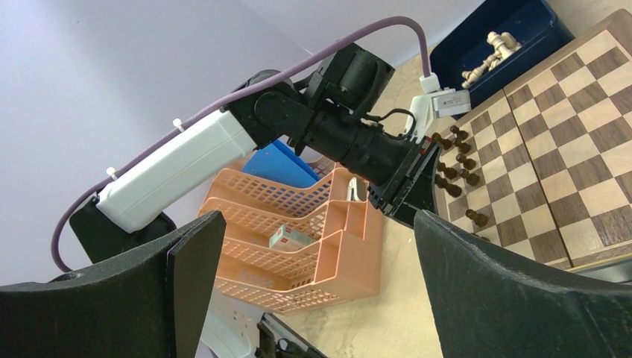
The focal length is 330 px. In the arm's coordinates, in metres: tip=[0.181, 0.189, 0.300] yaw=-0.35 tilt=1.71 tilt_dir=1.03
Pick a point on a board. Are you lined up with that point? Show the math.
Board: pixel (505, 197)
Where the gripper would land if it went straight down: below the image
Offset right in the image: about 0.012 m
Offset up in the image: about 0.183 m
Image right, in the arm's axes = (cos(yaw), sin(yaw)) = (cos(-0.35), sin(-0.35)) = (0.939, -0.343)
Image up, in the arm's axes = (-sin(yaw), cos(yaw)) = (0.343, 0.939)
Move = offset right * image right + offset up * image up = 0.012 * (0.939, -0.343) + 0.183 * (0.343, 0.939) = (0.074, 0.168) m
Goal = tip + move = (0.181, 0.189) + (0.074, 0.168) = (0.255, 0.357) m
Length of the move = sqrt(0.074^2 + 0.168^2) = 0.184 m
Lined up (within 0.02 m)? 0.184 >= 0.02, so no
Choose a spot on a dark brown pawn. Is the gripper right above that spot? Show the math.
Dark brown pawn: pixel (479, 219)
Where the gripper would land if it went straight down: below the image
Offset right in the image: about -0.025 m
Offset up in the image: about 0.170 m
Image right, in the arm's axes = (cos(yaw), sin(yaw)) = (cos(-0.35), sin(-0.35)) = (0.939, -0.343)
Image up, in the arm's axes = (-sin(yaw), cos(yaw)) = (0.343, 0.939)
Move = offset right * image right + offset up * image up = -0.025 * (0.939, -0.343) + 0.170 * (0.343, 0.939) = (0.035, 0.168) m
Goal = tip + move = (0.181, 0.189) + (0.035, 0.168) = (0.216, 0.357) m
Length of the move = sqrt(0.035^2 + 0.168^2) = 0.172 m
Lined up (within 0.02 m)? 0.172 >= 0.02, so no
